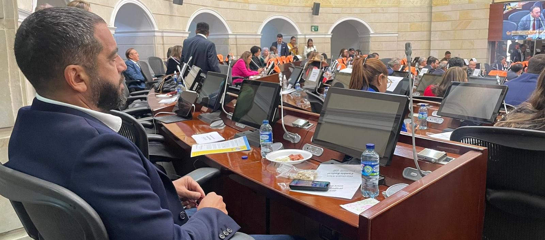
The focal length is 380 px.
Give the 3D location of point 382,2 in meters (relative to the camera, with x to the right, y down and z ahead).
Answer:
(4.01, -4.27, 13.93)

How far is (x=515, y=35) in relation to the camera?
12156mm

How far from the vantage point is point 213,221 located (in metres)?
1.16

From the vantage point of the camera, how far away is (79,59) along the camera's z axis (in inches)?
37.3

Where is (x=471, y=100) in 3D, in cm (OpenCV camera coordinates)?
(138, -13, 265)

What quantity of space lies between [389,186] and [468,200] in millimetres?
274

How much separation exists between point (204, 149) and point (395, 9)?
1361 cm

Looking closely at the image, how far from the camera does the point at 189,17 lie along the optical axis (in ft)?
33.1

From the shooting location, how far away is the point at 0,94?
181 centimetres

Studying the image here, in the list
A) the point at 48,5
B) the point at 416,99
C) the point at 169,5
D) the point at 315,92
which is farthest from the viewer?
the point at 169,5

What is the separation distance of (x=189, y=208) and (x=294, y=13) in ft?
38.9

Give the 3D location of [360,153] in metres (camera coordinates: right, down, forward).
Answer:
(0.37, 0.14, 1.60)

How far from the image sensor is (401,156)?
1.55m

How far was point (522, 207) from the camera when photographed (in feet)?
4.75

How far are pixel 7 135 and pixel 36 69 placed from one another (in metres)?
1.19

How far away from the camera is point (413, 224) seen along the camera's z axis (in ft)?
3.67

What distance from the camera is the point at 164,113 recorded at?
339 cm

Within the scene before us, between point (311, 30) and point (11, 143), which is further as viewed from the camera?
point (311, 30)

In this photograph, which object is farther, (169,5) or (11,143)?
(169,5)

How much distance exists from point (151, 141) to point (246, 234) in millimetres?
1590

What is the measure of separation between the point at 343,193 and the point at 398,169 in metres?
0.31

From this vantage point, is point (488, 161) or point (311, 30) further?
point (311, 30)

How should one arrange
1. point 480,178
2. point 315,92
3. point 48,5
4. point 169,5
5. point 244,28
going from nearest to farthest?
1. point 480,178
2. point 48,5
3. point 315,92
4. point 169,5
5. point 244,28
